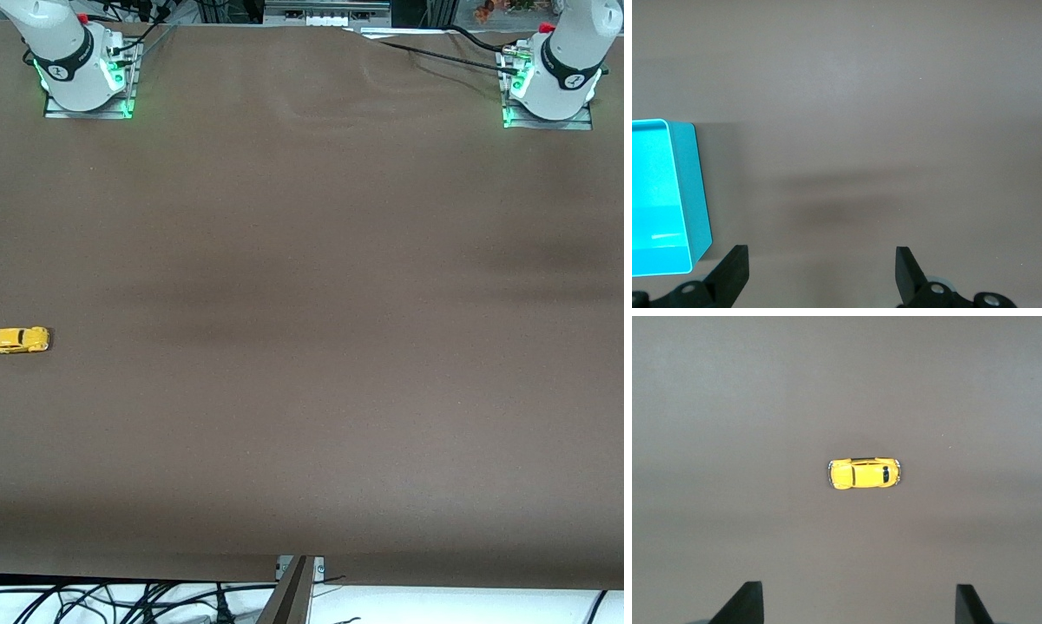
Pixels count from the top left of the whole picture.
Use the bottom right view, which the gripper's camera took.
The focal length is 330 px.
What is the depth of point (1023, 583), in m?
0.575
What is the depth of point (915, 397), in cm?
51.3
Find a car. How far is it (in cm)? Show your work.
Pixel: (865, 474)
Edge pixels: (828, 475), (900, 472)
Apparent span = √((900 − 828)² + (475 − 472)²) = 72 px
Physical span ≈ 11.3 cm
Depth = focal length × physical span ÷ apparent span = 330 × 11.3 ÷ 72 = 51.8 cm
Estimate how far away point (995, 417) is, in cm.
52.2
